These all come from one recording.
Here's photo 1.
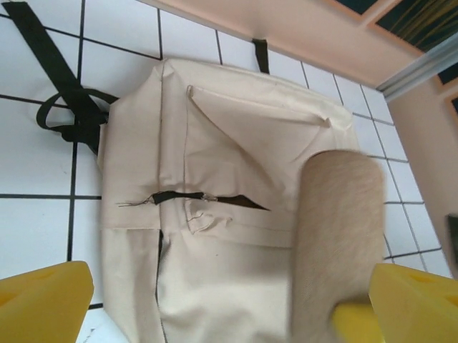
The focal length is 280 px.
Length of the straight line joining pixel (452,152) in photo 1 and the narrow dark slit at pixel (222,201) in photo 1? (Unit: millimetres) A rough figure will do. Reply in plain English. Somewhere around 624 millimetres.
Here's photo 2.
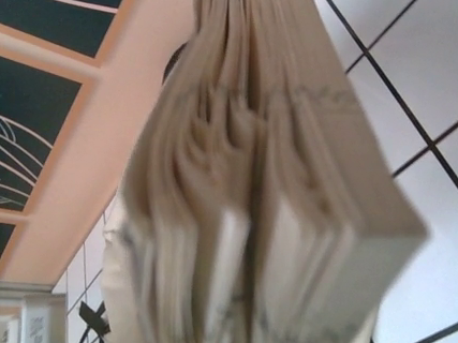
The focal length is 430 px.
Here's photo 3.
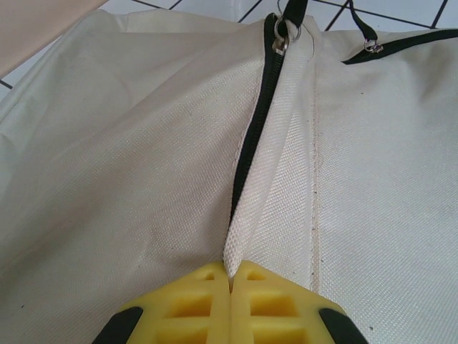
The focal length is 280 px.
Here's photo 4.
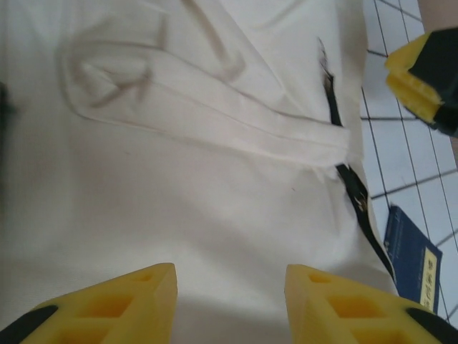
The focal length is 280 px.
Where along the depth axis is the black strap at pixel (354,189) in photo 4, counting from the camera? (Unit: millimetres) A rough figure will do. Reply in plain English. About 277 millimetres.
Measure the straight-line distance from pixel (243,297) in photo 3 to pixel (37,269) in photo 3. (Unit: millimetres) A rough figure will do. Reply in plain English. 102 millimetres or so.
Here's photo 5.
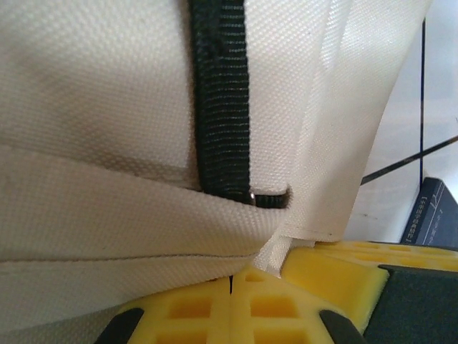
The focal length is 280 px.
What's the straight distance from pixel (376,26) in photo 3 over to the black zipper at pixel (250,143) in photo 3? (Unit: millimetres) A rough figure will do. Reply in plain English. 307 millimetres or so.
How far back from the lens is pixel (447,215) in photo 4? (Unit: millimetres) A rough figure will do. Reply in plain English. Pixel (447,215) in photo 4 sits about 471 millimetres away.
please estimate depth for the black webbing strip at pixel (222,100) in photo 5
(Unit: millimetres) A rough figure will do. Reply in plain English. I'd say 65 millimetres.
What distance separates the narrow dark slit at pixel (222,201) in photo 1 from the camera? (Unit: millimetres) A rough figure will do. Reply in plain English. 298 millimetres, roughly.
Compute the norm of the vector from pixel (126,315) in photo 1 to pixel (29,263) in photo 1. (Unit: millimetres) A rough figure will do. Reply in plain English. ~93 millimetres
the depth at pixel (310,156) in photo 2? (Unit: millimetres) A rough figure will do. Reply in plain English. Depth: 57 millimetres.
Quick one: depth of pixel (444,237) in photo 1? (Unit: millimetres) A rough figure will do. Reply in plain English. 622 millimetres.
